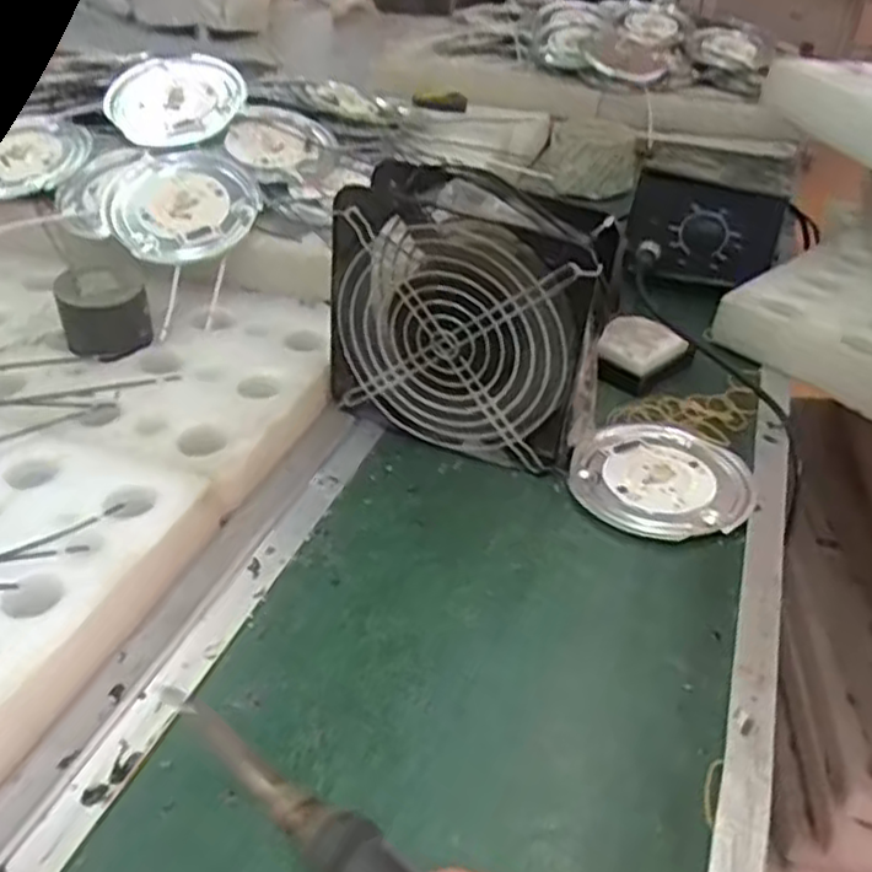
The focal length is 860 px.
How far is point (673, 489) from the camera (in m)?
0.50
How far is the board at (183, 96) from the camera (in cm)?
67.7
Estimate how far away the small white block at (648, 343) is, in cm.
60.5
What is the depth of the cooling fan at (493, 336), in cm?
49.8
